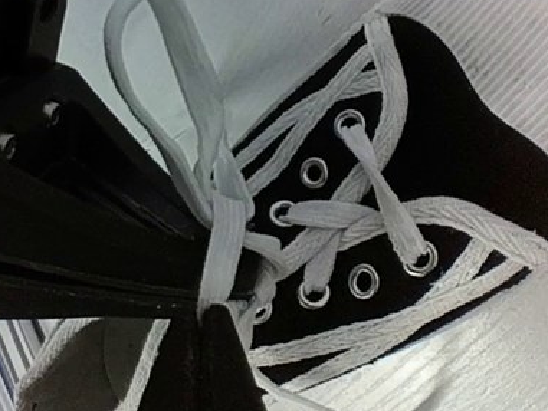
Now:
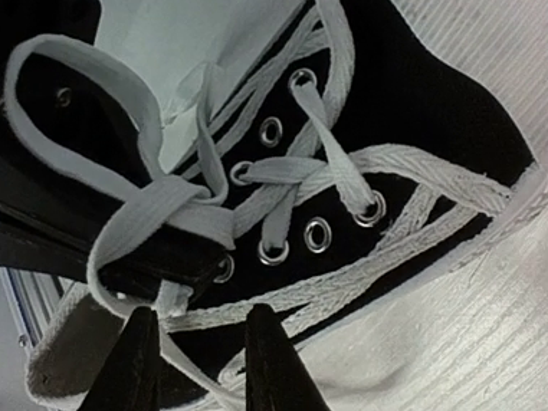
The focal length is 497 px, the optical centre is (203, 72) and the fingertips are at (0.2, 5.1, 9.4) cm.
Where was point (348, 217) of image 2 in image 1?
[399, 266]
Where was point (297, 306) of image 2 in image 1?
[336, 351]
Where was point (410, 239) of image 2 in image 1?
[459, 290]
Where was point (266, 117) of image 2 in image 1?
[308, 156]
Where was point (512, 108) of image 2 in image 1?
out of view
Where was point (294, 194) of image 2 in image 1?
[338, 239]
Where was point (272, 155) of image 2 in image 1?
[316, 198]
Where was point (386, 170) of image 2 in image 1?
[440, 222]
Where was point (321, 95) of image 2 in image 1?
[371, 140]
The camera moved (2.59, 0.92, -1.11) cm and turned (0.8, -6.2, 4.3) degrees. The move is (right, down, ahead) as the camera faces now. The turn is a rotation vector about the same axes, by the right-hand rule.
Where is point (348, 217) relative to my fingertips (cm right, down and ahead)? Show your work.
Match in image 1: (399, 266)
Lens distortion: too large to triangulate
Estimated depth ≈ 10.8 cm
Right of the camera ≈ 3.3 cm
Down from the camera ≈ 3.4 cm
Offset = (right, down, depth) - fingertips = (3.3, 3.4, 10.8) - (0.2, 5.1, 9.4) = (3.1, -1.7, 1.4) cm
Is that point where the fingertips would close? no
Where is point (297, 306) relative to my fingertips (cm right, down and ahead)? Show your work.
Match in image 1: (336, 351)
Lens distortion: too large to triangulate
Estimated depth ≈ 11.1 cm
Right of the camera ≈ 2.3 cm
Down from the camera ≈ 5.7 cm
Offset = (right, down, depth) - fingertips = (2.3, 5.7, 11.1) - (0.2, 5.1, 9.4) = (2.1, 0.6, 1.7) cm
Is that point where the fingertips would close? maybe
